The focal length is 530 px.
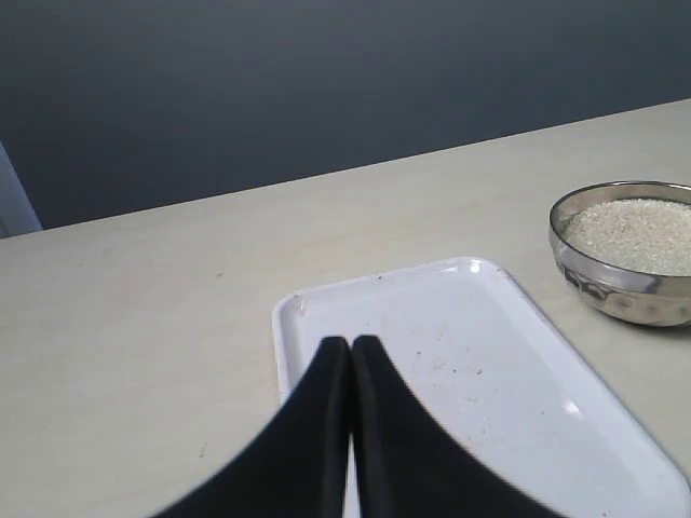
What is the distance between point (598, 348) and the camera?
1.265 ft

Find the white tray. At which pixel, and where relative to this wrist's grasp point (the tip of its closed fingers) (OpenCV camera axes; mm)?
(509,366), offset (115, 61, 257)

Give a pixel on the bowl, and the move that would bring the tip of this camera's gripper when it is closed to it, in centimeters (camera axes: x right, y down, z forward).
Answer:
[626, 254], offset (22.4, -1.7, 30.8)

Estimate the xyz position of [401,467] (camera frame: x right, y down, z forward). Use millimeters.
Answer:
(7, 30, 69)

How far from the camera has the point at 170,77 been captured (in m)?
0.828

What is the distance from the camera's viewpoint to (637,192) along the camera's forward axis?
1.566ft

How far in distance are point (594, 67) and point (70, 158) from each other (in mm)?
906

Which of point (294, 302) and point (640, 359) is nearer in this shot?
point (640, 359)

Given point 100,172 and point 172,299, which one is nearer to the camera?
point 172,299

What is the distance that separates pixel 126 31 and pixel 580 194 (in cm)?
66.6

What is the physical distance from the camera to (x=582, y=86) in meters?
0.969

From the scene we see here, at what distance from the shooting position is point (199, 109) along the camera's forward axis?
2.817ft

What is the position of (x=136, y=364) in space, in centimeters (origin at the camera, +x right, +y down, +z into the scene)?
(-16.7, 10.4, 43.2)

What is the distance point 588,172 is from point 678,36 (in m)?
0.520

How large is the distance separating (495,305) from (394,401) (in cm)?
36.8

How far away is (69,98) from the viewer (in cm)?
81.8

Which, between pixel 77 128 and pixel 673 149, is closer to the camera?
pixel 673 149

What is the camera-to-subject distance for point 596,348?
0.386 metres

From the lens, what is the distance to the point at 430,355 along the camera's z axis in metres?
0.393
